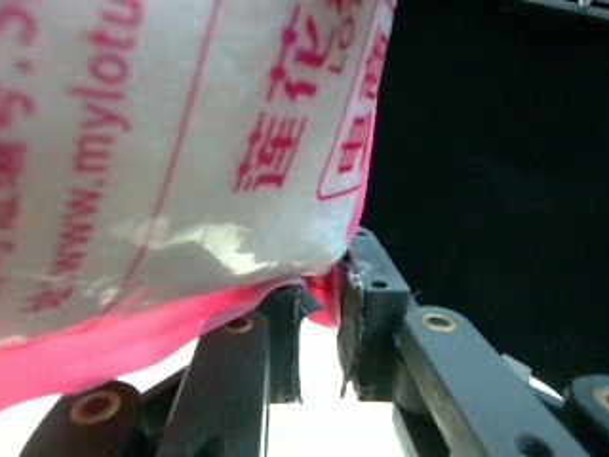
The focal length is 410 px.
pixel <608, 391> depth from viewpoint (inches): 2.3
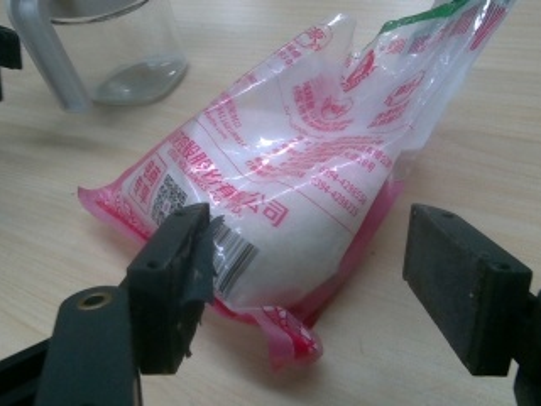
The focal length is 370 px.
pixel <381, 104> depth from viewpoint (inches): 6.4
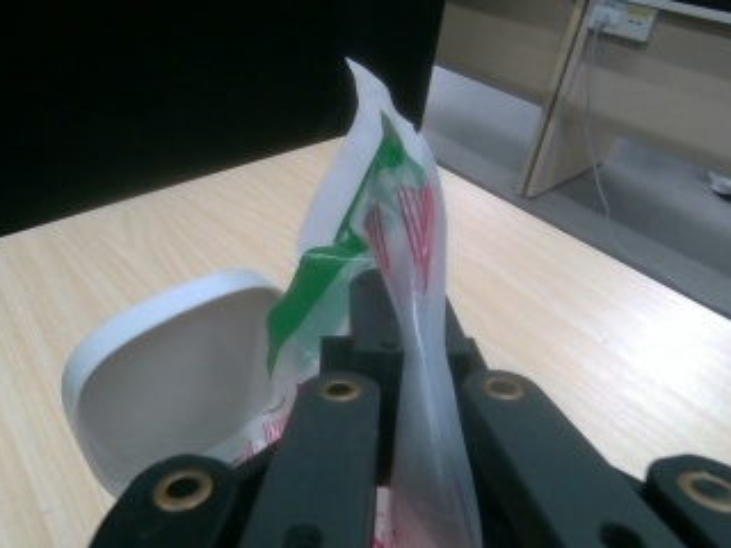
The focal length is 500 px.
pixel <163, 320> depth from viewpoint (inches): 5.1
